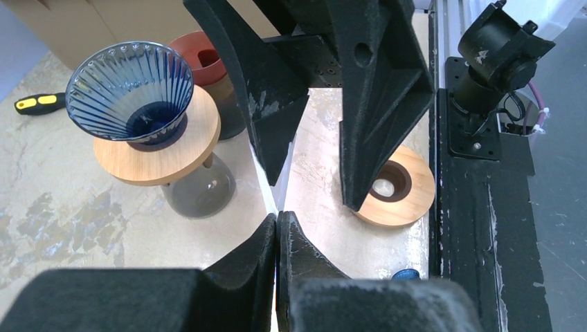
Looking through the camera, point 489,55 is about 34.5 centimeters away.
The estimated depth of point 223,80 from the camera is 36.7 centimeters.
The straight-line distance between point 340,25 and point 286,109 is 9.1 centimeters.
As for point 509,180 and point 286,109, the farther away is point 509,180.
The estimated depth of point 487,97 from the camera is 40.3 centimeters.
